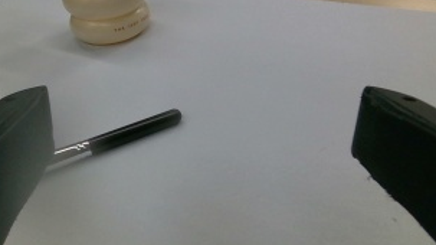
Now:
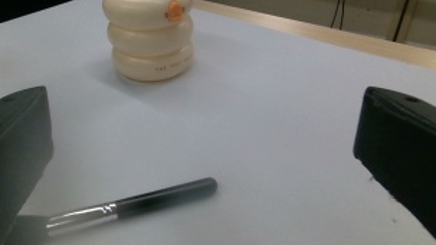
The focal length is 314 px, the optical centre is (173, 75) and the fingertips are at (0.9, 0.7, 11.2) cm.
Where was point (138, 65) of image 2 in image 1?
[97, 28]
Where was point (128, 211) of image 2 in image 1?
[101, 146]
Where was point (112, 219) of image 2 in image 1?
[87, 155]
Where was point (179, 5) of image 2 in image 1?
out of view
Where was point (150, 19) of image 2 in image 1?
out of view
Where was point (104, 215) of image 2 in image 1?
[79, 152]
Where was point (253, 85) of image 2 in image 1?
[210, 36]
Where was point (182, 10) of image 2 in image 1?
out of view
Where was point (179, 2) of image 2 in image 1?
out of view
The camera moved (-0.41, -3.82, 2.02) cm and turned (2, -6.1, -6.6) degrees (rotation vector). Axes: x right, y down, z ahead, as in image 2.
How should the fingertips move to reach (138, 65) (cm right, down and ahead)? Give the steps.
In image 1: (97, 28)
Lens distortion: small
Without the rotation = (97, 28) rotated by (-2, 6.1, 6.6) degrees = (137, 34)
Parallax in y = 34 - 65 = -31 px
Pixels from centre = 34 - 75 = -41 px
Depth = (focal length * move down - pixels from centre * move ahead) / parallax = (314 * (-3.82) - (-41) * 2.02) / (-31) = (-1199.48 - (-82.82)) / (-31) = -1116.66 / (-31) = 36.0 cm
Right of the camera = (x - centre x) * depth / focal length = (138 - 173) * 36.0 / 314 = -4.0 cm
Down from the camera = (y - centre y) * depth / focal length = (65 - 75) * 36.0 / 314 = -1.1 cm
From the fingertips = (right, down, depth) - fingertips = (-4.0, -1.1, 36.0) - (0.9, 0.7, 11.2) = (-4.9, -1.8, 24.8) cm
Between the fingers? no
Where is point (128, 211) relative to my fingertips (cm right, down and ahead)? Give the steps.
In image 1: (101, 146)
Lens distortion: small
Without the rotation = (101, 146) rotated by (-2, 6.1, 6.6) degrees = (127, 149)
Parallax in y = 149 - 211 = -62 px
Pixels from centre = 149 - 75 = 74 px
Depth = (focal length * move down - pixels from centre * move ahead) / parallax = (314 * (-3.82) - 74 * 2.02) / (-62) = (-1199.48 - 149.48) / (-62) = -1348.96 / (-62) = 21.8 cm
Right of the camera = (x - centre x) * depth / focal length = (128 - 173) * 21.8 / 314 = -3.1 cm
Down from the camera = (y - centre y) * depth / focal length = (211 - 75) * 21.8 / 314 = 9.4 cm
From the fingertips = (right, down, depth) - fingertips = (-3.1, 9.4, 21.8) - (0.9, 0.7, 11.2) = (-4.0, 8.7, 10.6) cm
Between the fingers? no
